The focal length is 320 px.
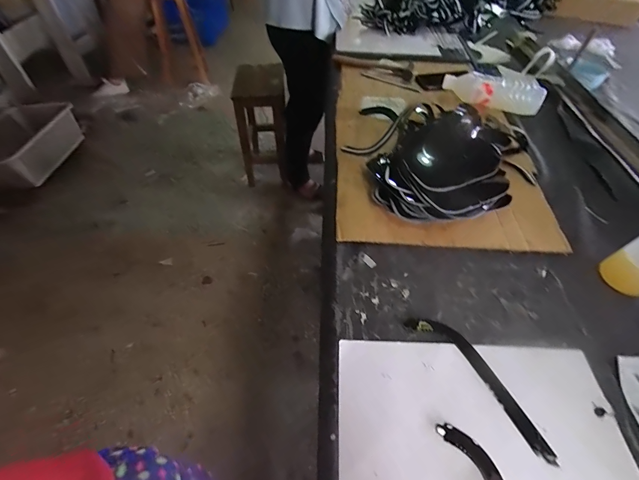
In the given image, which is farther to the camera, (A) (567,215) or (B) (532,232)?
(A) (567,215)

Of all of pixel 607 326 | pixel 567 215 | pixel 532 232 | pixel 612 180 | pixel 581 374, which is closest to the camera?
pixel 581 374

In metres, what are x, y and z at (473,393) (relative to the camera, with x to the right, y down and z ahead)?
(0.185, 0.185, 0.389)

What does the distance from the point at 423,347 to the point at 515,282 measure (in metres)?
0.195

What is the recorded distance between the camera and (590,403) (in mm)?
384

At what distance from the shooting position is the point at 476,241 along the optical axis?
54.5 cm

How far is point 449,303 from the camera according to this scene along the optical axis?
46.9 centimetres

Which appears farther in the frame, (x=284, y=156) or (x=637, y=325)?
(x=284, y=156)

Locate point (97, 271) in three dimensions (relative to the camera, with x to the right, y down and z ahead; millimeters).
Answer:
(-1025, 147, 1492)

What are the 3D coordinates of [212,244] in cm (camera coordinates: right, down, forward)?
(-53.5, 2.2, 161.1)

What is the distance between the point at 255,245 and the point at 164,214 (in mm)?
614

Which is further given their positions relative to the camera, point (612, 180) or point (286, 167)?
point (286, 167)

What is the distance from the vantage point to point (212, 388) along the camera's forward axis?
117.8cm

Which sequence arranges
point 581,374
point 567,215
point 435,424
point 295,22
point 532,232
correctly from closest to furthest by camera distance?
point 435,424
point 581,374
point 532,232
point 567,215
point 295,22

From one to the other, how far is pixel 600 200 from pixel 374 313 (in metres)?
0.525

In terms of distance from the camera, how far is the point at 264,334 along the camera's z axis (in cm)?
129.3

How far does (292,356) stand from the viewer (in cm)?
125.0

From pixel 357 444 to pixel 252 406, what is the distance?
36.03 inches

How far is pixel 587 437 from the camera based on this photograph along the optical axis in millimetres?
363

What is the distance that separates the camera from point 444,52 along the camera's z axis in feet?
3.414

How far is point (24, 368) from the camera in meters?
1.164

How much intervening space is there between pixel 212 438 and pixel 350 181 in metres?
0.996

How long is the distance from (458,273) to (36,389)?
1411mm
